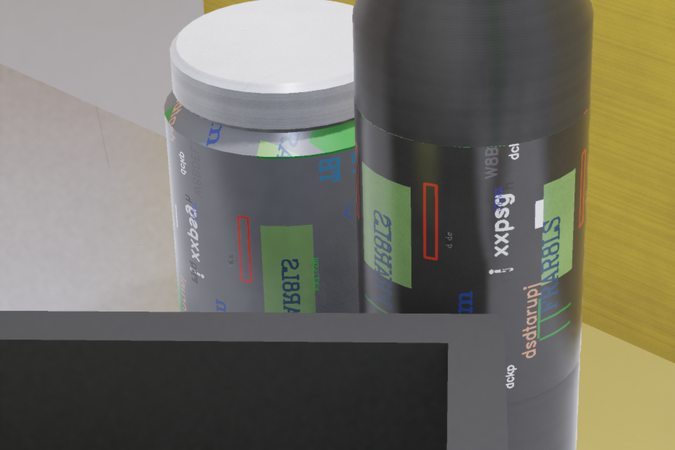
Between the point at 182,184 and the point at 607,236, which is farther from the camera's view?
the point at 607,236

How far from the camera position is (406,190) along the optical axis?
0.479 m

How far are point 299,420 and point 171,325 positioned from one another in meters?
0.039

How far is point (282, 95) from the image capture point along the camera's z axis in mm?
530

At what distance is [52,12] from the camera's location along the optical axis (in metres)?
3.125

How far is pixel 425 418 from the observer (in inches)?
18.71

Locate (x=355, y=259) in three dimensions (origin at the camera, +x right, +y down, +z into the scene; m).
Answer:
(0.005, 0.010, 0.557)

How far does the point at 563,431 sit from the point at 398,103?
4.34 inches

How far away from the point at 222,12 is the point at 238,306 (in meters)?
0.088

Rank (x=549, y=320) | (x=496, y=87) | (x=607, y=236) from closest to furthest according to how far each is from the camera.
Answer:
(x=496, y=87) < (x=549, y=320) < (x=607, y=236)

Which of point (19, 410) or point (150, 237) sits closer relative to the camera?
point (19, 410)

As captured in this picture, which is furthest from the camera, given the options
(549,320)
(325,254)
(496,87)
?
(325,254)

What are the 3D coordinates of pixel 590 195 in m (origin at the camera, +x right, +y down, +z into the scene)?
(0.126, -0.015, 0.962)

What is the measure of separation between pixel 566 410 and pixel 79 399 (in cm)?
13.2

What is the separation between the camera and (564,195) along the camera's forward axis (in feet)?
1.588

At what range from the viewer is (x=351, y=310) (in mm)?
565

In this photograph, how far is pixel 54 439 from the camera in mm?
485

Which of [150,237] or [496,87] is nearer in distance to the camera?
[496,87]

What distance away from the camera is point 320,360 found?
46.9cm

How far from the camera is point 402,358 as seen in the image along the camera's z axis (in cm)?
46.7

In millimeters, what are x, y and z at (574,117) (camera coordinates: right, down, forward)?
(58, -26, 477)

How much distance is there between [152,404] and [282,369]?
0.112 feet

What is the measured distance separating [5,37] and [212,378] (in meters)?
2.633
